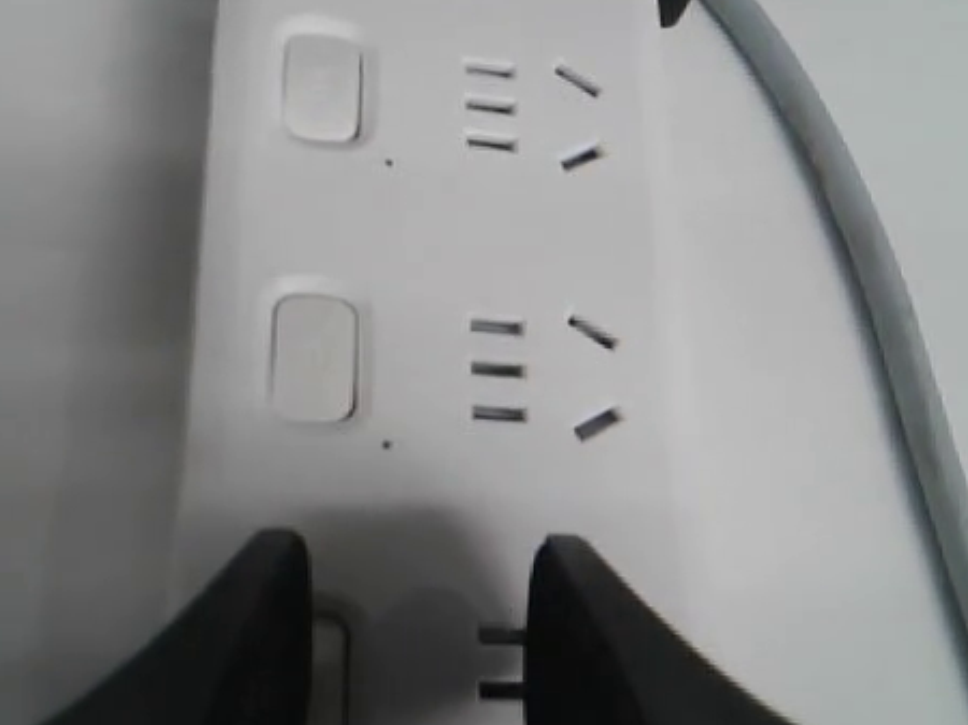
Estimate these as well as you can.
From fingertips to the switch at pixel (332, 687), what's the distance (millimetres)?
14 millimetres

